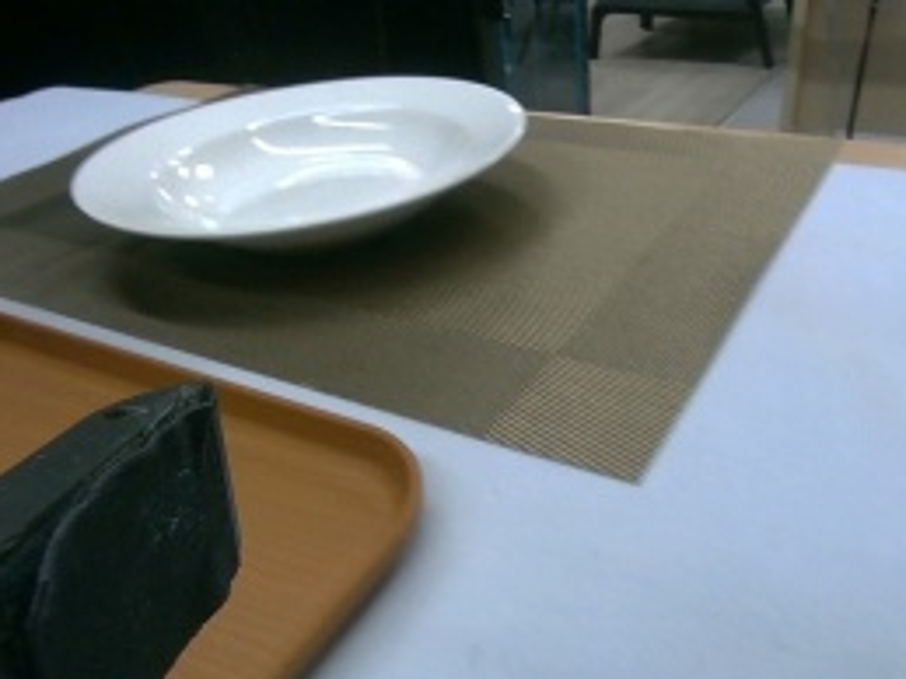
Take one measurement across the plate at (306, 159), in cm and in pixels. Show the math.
True size: about 20.2 cm
Edges: (71, 199), (527, 129)
Size in the image = sqrt((527 - 71)^2 + (199 - 129)^2) = 461 px
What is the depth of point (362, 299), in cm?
31.6
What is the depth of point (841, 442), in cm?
22.5
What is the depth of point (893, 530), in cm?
19.7
